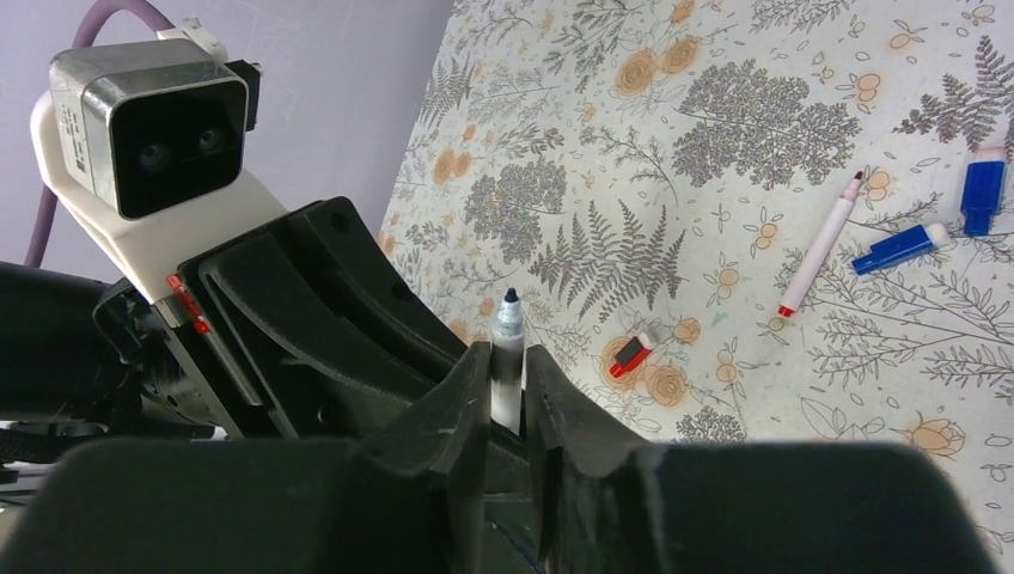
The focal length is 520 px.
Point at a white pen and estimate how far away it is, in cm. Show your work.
Location: (840, 214)
Endpoints: (783, 316), (861, 173)
Apparent size = √((861 − 783)² + (316 − 173)²) = 163 px
True size ≈ 8.7 cm
Distance from the camera = focal length × true size ÷ apparent size = 520 × 8.7 ÷ 163 = 27.8 cm
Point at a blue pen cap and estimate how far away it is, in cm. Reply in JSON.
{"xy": [917, 239], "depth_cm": 24.8}
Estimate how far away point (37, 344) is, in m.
0.174
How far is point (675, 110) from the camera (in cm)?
38.7
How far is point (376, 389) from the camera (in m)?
0.153
